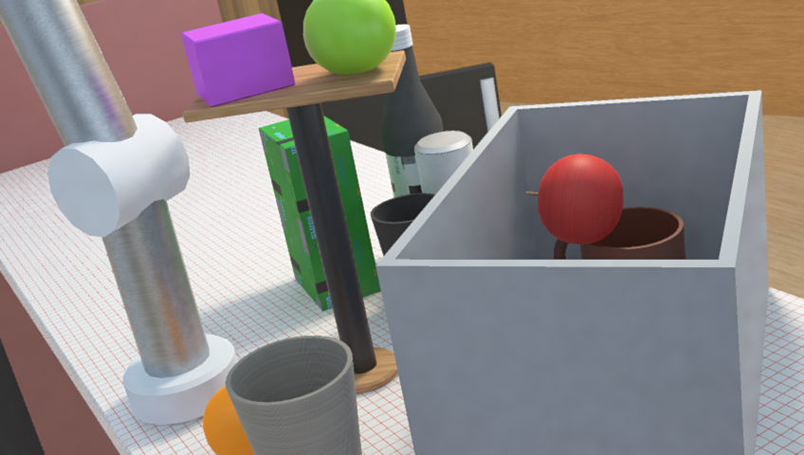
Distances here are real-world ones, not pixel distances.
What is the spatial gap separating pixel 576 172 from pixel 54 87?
1.239ft

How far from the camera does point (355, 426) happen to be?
60.4 cm

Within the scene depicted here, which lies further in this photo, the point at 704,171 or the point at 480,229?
the point at 704,171

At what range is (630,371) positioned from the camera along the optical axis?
537 millimetres

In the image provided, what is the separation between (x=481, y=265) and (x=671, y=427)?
0.140 meters

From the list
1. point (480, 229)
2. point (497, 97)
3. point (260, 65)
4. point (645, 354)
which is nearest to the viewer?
point (645, 354)

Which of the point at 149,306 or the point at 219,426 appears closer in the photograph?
the point at 219,426

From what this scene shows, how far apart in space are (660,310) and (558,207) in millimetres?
188

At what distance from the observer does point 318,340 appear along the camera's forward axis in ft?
2.065

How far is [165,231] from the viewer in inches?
29.14

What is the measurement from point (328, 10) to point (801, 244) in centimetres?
254.8

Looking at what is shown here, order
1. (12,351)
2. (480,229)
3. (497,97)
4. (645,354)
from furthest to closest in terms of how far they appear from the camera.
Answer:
1. (497,97)
2. (12,351)
3. (480,229)
4. (645,354)

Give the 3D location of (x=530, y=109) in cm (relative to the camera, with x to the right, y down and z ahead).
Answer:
(10.7, -9.8, 80.5)

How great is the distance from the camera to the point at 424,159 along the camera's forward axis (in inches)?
34.49

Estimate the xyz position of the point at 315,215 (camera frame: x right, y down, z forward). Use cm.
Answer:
(-6.5, -0.9, 72.8)

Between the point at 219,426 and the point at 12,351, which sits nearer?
the point at 219,426

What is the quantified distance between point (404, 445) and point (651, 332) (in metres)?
0.236

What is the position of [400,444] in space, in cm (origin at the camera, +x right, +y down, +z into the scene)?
(-0.1, 15.5, 69.3)

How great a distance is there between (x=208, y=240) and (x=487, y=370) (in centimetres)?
63.2

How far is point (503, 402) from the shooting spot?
577 mm

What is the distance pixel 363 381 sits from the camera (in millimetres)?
765

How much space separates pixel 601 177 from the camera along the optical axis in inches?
27.11

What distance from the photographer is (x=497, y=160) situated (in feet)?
2.486
